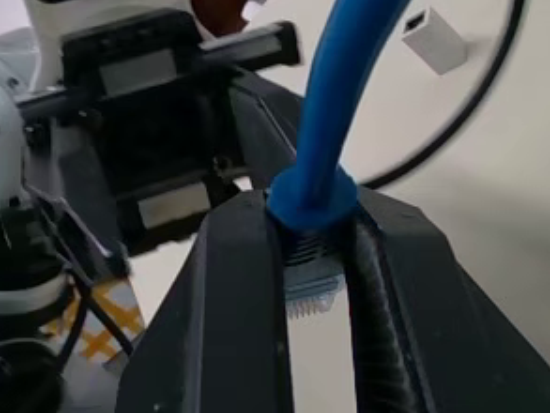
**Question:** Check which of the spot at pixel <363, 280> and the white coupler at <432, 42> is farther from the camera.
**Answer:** the white coupler at <432, 42>

